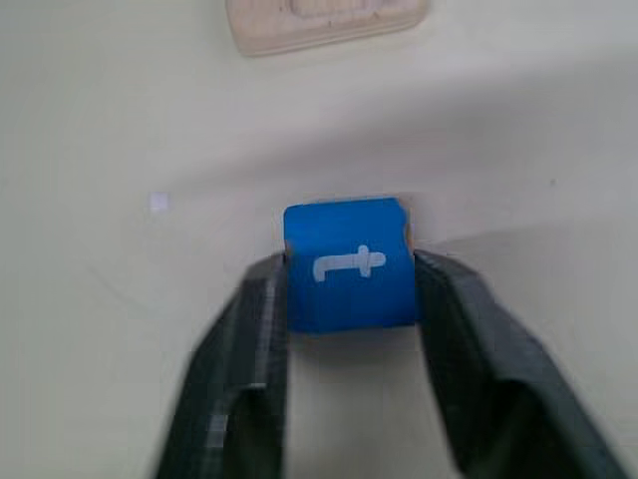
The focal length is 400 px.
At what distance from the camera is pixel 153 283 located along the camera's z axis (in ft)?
0.353

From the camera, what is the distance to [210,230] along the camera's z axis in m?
0.110

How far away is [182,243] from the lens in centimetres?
11.0

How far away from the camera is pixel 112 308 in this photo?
0.107 metres

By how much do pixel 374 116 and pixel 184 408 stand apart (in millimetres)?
92

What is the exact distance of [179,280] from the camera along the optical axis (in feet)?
0.352

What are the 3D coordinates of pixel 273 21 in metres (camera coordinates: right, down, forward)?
(-0.012, -0.063, 0.113)

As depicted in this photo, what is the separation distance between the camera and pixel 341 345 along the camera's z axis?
97 millimetres

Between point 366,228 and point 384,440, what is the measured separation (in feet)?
0.158

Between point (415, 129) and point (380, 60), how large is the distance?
25mm

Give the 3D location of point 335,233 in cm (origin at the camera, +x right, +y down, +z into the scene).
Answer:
(0.5, -0.2, 9.9)

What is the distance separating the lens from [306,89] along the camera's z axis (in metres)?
0.118

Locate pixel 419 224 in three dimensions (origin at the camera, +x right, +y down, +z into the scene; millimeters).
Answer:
(29, -4, 108)

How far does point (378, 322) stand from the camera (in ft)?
0.296

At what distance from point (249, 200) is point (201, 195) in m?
0.014

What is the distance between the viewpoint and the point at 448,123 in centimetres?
11.5

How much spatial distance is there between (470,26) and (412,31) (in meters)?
0.018

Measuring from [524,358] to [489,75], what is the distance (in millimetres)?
90
